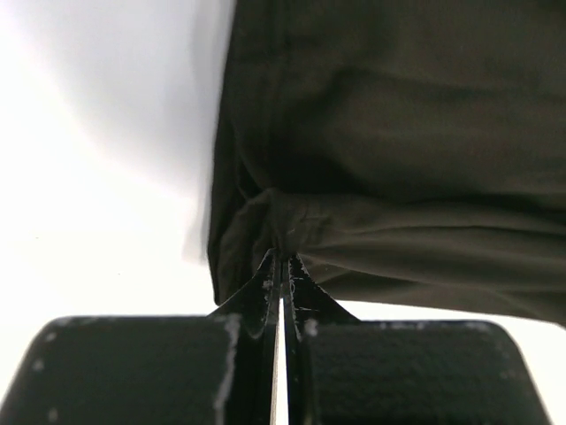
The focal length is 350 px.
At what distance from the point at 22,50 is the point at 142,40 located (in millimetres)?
43

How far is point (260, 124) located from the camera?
5.50 inches

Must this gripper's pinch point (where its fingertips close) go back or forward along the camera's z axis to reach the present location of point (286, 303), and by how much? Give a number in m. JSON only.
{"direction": "back", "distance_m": 0.060}

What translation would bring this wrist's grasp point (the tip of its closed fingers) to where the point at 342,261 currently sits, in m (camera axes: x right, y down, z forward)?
(0.033, 0.007, 0.038)

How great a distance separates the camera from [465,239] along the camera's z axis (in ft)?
0.599

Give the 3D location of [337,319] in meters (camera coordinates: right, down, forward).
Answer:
(0.005, 0.010, 0.035)

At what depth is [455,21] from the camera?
4.52 inches

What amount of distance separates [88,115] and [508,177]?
18.8 centimetres

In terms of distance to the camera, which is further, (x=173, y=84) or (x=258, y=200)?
(x=258, y=200)

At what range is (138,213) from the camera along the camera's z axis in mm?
172

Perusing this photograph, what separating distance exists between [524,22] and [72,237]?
8.53 inches

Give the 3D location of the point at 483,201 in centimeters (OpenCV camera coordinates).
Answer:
(9.9, -0.7, 17.1)

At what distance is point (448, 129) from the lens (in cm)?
14.3

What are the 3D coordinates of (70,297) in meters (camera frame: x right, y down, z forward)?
(-0.131, 0.049, 0.207)

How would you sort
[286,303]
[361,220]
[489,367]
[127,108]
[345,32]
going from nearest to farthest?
[489,367]
[286,303]
[345,32]
[127,108]
[361,220]

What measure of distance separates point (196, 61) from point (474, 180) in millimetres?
134

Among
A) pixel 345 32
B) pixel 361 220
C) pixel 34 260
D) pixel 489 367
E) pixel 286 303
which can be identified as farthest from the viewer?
pixel 34 260

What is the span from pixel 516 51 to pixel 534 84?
0.062 ft

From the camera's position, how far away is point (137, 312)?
0.727 feet

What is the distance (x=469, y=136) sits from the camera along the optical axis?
14.7 cm

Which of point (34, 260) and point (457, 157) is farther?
point (34, 260)

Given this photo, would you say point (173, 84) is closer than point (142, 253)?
Yes

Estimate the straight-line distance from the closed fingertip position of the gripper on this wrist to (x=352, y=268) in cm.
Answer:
5.9

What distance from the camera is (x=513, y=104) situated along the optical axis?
0.139 m

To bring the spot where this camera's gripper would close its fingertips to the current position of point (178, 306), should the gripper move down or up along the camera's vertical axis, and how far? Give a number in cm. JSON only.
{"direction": "down", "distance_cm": 4.1}

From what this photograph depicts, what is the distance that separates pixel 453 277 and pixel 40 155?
0.219 m

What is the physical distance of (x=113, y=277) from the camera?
7.85 inches
